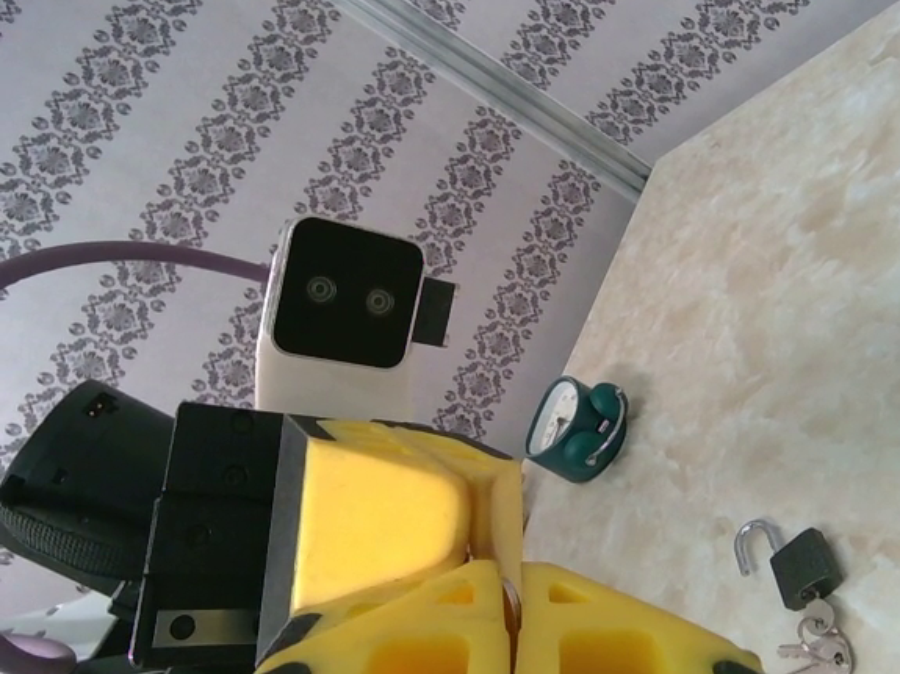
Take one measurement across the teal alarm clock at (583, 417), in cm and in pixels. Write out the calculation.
Actual size ≈ 8.5 cm
Edges: (559, 474), (598, 385)
Size in the image = sqrt((598 - 559)^2 + (474 - 385)^2) = 97 px
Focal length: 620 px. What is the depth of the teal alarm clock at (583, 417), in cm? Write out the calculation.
Depth = focal length * actual size / size in the image = 620 * 8.5 / 97 = 54.3 cm
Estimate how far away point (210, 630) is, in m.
0.156
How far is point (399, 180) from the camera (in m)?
0.782
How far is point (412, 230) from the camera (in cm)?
78.4
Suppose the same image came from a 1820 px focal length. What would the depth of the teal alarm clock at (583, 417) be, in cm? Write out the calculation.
Depth = focal length * actual size / size in the image = 1820 * 8.5 / 97 = 159.5 cm
